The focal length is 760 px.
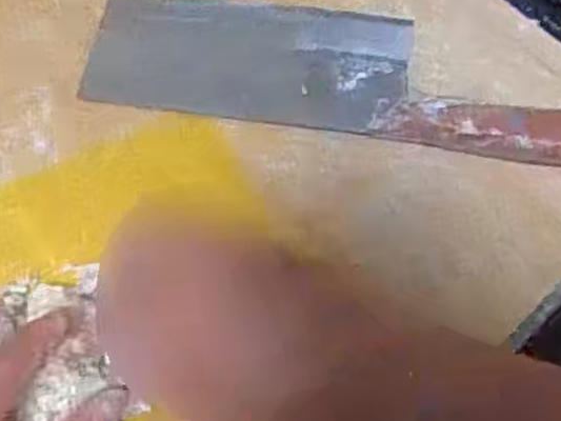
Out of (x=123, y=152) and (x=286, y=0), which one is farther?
(x=286, y=0)

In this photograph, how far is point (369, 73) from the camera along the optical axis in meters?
0.431

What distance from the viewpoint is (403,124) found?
16.08 inches

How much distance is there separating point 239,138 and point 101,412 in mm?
171

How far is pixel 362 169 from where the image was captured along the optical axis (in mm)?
404

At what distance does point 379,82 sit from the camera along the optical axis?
16.81 inches

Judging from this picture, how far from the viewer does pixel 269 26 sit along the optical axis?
1.485ft

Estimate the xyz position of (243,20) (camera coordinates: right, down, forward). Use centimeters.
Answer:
(-2.2, -11.2, 45.5)

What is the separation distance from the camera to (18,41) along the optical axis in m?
0.449

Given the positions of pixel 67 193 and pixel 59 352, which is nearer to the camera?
pixel 59 352

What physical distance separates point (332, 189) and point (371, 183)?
0.021 meters

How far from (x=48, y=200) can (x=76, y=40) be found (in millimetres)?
103

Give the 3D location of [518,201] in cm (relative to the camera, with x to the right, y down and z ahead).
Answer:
(12.7, -0.5, 40.4)

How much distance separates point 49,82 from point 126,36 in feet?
0.172

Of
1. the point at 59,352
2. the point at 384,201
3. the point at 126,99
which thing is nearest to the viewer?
the point at 59,352

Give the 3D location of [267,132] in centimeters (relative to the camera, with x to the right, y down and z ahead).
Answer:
(-0.7, -4.3, 42.1)

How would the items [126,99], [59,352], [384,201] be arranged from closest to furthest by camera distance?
[59,352], [384,201], [126,99]

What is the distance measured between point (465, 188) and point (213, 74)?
15.7 centimetres

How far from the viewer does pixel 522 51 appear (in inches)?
17.57

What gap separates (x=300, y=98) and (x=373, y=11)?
0.078 meters

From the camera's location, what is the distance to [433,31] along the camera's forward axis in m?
0.448

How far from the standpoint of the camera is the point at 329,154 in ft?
1.349

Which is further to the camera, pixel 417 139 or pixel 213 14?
pixel 213 14
